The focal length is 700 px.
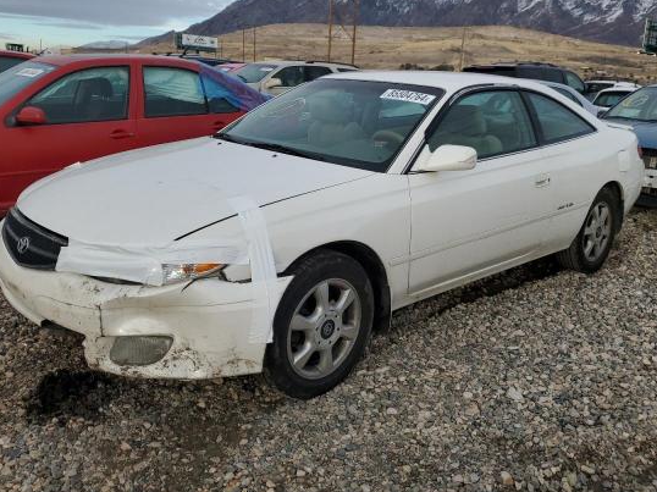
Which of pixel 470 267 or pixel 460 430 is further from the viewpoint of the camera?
pixel 470 267

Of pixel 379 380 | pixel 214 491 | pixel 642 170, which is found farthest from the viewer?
pixel 642 170

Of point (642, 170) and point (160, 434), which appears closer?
point (160, 434)

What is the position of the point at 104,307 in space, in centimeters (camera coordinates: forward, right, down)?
(297, -95, 26)

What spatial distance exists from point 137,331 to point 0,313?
1.71 metres

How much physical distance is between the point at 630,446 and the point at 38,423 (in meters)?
2.71

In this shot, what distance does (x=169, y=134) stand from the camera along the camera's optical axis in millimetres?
6474

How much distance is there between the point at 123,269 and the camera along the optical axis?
2.97m

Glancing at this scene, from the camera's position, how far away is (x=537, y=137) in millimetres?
4694

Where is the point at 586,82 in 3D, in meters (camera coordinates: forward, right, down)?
(20.56, 7.74, -4.91)

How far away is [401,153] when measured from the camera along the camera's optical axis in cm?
381

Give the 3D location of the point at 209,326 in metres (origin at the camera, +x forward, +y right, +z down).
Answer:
(3.02, -0.51, 0.35)

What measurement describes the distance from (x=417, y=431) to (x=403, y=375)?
0.53 meters

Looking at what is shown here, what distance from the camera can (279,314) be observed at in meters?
3.16

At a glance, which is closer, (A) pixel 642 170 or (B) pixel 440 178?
(B) pixel 440 178

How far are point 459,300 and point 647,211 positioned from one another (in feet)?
13.6

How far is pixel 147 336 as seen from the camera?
3017 mm

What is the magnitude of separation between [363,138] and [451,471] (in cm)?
194

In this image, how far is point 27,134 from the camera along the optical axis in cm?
571

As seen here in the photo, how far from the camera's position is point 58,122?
591cm

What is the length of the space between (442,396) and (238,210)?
1.42m

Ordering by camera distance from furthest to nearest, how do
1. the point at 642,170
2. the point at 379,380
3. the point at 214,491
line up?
the point at 642,170
the point at 379,380
the point at 214,491

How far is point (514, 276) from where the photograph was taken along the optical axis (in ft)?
17.7
